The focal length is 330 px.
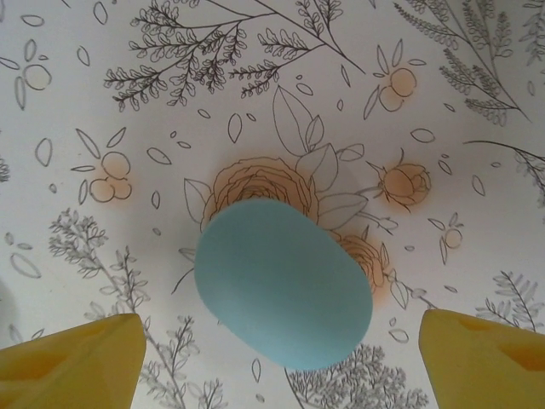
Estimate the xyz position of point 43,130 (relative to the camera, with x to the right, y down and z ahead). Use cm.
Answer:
(-7.7, -2.5, 10.9)

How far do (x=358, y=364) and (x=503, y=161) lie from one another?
0.10 metres

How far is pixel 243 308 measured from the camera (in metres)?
0.09

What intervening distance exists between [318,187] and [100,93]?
0.08 metres

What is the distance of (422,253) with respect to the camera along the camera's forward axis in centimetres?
13.0

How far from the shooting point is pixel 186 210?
0.12m

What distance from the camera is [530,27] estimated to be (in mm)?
130

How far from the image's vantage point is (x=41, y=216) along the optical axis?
11.0 centimetres

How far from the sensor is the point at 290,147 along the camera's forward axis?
120 mm

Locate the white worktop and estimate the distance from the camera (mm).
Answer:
(477, 102), 129 mm

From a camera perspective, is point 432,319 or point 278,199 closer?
point 432,319

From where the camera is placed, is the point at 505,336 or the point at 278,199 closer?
the point at 505,336

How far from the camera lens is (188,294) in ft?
0.39

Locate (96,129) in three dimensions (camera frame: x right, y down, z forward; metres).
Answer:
(-0.060, -0.026, 0.111)

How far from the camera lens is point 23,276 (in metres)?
0.11

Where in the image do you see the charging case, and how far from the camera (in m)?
(283, 285), 0.090 m

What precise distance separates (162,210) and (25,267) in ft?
0.16

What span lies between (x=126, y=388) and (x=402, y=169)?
0.11 metres

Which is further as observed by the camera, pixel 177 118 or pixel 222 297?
pixel 177 118
